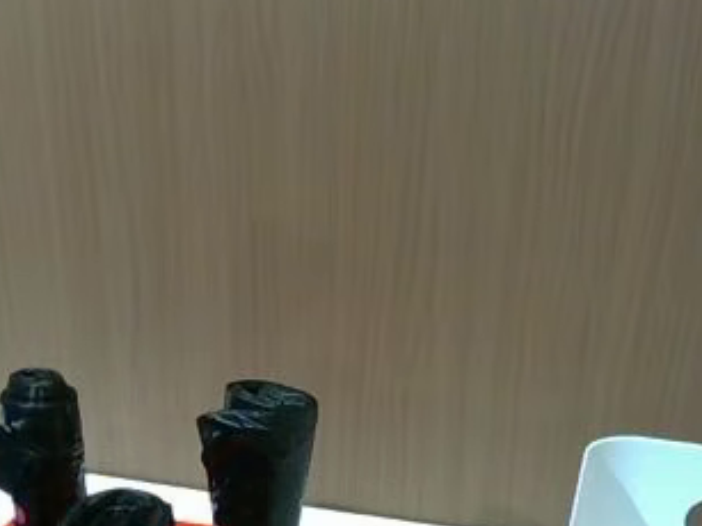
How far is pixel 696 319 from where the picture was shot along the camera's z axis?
563mm

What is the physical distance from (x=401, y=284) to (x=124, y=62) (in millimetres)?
232

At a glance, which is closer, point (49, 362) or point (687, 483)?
point (687, 483)

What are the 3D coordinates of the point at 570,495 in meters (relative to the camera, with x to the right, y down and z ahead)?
(0.146, 0.155, 0.606)

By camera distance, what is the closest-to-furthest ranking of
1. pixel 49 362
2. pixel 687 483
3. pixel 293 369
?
pixel 687 483 → pixel 293 369 → pixel 49 362

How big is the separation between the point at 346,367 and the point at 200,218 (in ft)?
0.466

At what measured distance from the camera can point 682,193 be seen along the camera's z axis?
0.548 m

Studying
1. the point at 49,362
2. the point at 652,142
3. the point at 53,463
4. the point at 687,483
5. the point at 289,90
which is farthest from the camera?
the point at 49,362

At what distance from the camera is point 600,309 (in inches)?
22.57

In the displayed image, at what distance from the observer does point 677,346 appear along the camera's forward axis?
22.41 inches

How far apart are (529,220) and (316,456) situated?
0.221 meters

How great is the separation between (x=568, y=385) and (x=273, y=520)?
0.811ft

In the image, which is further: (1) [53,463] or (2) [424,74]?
(2) [424,74]

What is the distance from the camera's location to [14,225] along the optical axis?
64.2 centimetres

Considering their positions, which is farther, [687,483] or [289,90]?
[289,90]

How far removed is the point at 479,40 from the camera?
0.550 meters

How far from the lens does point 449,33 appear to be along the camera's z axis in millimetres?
552

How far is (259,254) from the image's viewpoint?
24.00 inches

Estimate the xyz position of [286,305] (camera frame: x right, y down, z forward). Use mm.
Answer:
(-44, 29, 615)

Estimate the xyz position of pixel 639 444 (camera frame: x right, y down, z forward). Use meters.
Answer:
(0.156, 0.100, 0.503)

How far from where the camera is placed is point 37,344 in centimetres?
66.4

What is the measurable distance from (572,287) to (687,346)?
7.7cm

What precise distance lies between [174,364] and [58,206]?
140mm
